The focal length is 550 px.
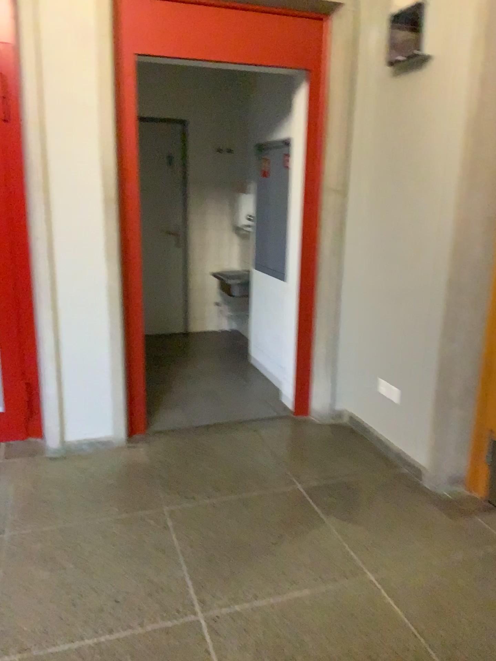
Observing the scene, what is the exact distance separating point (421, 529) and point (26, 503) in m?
1.78

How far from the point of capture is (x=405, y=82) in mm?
2824

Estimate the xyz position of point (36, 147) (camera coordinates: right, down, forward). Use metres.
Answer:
(-1.02, -0.85, 2.67)

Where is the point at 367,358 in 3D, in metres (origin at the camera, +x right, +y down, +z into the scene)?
(0.72, 0.22, 3.33)

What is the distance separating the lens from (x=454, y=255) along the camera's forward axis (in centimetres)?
249

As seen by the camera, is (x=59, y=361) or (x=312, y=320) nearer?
(x=59, y=361)

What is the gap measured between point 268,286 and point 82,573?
2.58 m

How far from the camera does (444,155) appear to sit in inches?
100.0

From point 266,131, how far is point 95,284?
1.96m

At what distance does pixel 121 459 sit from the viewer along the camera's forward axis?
296cm

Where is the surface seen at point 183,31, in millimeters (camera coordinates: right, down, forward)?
(-327, -1504, 2834)

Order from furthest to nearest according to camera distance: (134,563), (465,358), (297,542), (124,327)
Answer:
(124,327), (465,358), (297,542), (134,563)

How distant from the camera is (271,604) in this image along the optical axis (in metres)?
1.95

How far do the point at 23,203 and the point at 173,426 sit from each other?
5.05 ft

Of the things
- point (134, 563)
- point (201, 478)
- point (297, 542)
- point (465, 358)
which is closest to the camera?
point (134, 563)

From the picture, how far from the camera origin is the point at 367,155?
3.15 m

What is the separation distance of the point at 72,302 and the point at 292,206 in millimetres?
1520

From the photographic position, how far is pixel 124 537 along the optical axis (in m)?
2.31

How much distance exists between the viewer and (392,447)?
309 cm

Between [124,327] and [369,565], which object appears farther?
[124,327]

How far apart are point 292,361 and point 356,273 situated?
713 mm

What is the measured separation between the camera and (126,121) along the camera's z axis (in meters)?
2.84

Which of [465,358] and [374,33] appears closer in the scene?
[465,358]
